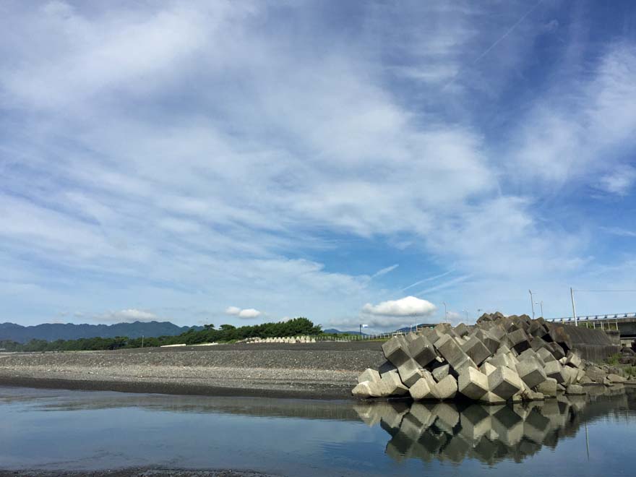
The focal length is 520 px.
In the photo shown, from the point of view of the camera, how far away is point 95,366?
40906 mm

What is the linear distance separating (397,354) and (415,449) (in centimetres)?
880

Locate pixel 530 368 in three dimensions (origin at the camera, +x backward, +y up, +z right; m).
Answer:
(-20.09, -5.07, 8.27)

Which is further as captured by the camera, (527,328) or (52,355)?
(52,355)

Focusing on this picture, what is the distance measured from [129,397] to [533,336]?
20287mm

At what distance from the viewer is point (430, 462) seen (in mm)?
10812

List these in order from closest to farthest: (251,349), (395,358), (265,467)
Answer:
(265,467) → (395,358) → (251,349)

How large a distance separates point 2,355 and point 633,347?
67137mm

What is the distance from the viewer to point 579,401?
69.5 ft

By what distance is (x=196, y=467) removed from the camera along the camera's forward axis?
1030 centimetres

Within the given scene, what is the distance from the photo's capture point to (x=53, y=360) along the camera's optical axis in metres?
44.5

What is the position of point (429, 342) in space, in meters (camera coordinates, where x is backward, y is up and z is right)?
(-20.92, -4.22, 4.52)

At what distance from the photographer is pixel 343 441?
42.7ft

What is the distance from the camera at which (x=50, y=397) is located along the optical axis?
77.2ft

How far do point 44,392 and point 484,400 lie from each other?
70.7ft

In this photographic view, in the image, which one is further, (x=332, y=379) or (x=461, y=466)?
(x=332, y=379)

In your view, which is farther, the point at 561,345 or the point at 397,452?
the point at 561,345

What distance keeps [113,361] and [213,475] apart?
36375 mm

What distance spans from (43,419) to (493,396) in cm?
1553

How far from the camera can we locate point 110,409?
19.2m

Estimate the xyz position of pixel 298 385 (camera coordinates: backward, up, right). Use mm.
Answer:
(-26141, -7432, -968)

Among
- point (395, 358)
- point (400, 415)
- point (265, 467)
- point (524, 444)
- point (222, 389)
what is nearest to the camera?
point (265, 467)

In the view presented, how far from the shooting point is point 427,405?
19375mm
